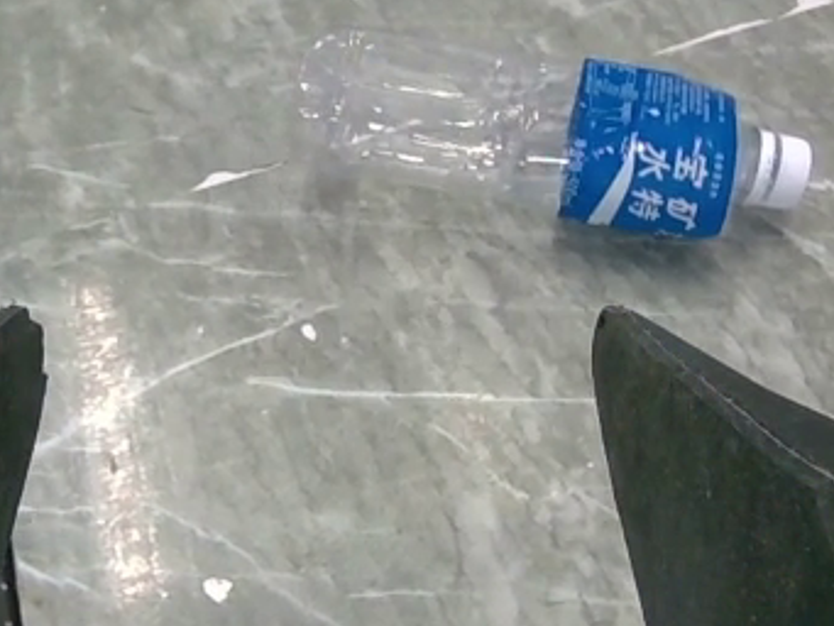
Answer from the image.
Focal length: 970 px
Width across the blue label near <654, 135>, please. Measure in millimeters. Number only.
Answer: 64
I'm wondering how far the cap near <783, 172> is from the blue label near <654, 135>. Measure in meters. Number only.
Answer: 0.056
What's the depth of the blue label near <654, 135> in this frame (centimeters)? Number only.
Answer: 37.6
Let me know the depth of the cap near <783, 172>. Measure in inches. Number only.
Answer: 15.0
